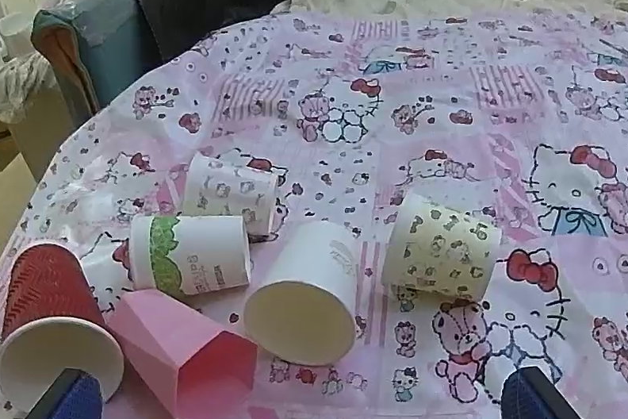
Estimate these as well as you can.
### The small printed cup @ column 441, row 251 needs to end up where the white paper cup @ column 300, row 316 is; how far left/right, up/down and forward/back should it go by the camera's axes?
Left: 9.1cm, down: 3.8cm, back: 1.5cm

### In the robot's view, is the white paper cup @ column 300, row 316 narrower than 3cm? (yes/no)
No

